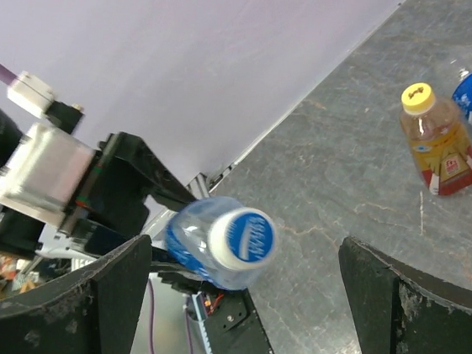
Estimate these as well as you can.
Prompt: Pushing the yellow cap located at (417, 97) leftward: does that bring it nearer the image centre?
Response: Yes

Prompt: The yellow cap located at (417, 97) would end up on which side, right or left, if the picture were turned through 180°?
Response: Left

